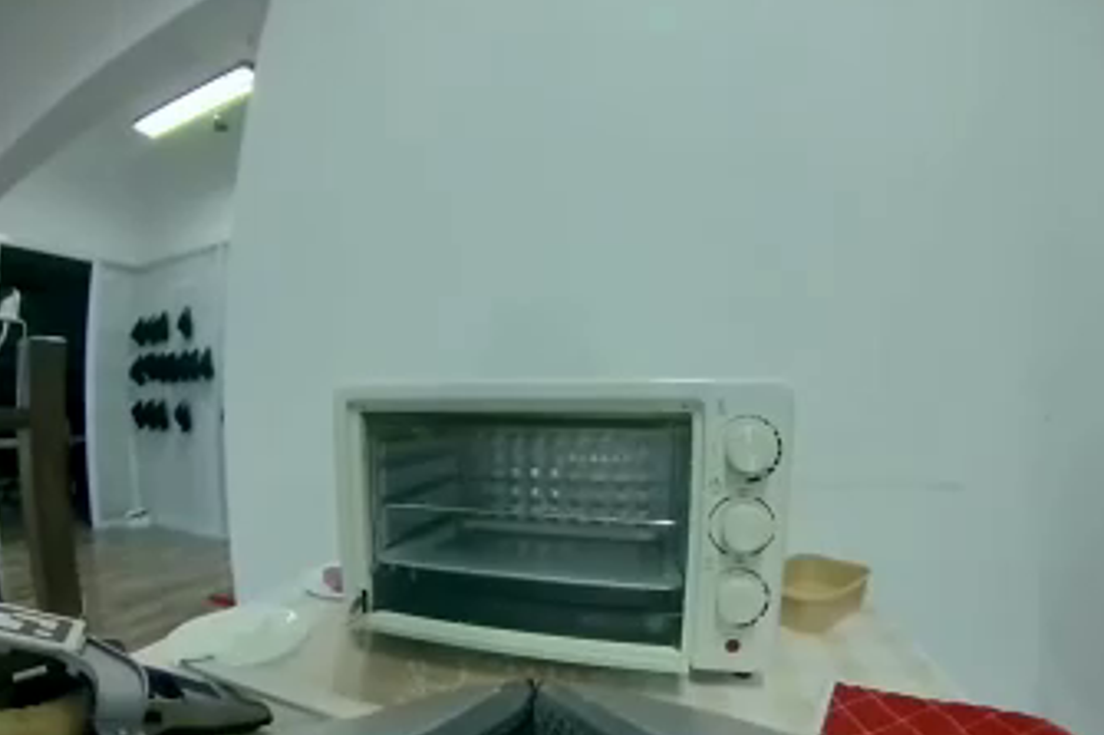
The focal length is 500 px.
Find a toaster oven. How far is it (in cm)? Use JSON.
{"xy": [548, 522], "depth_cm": 65.7}
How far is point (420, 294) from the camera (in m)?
0.831
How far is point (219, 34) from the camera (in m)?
2.161
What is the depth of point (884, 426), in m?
0.659
